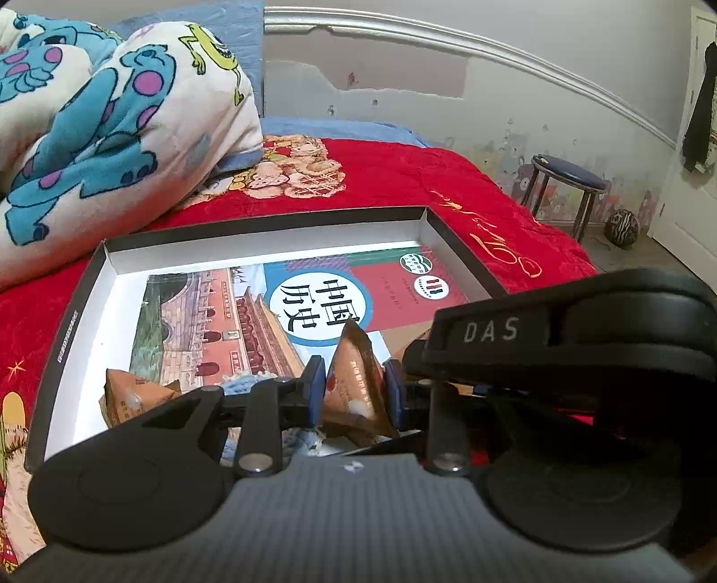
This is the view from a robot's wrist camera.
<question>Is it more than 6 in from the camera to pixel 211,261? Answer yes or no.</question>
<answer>yes</answer>
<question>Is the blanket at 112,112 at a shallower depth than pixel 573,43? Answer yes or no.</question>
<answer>yes</answer>
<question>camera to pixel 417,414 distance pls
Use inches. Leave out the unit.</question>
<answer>4</answer>
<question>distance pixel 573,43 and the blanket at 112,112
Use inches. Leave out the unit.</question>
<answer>66</answer>
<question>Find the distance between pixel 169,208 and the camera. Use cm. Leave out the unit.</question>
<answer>36</answer>
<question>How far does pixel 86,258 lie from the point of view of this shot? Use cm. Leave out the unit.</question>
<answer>28</answer>
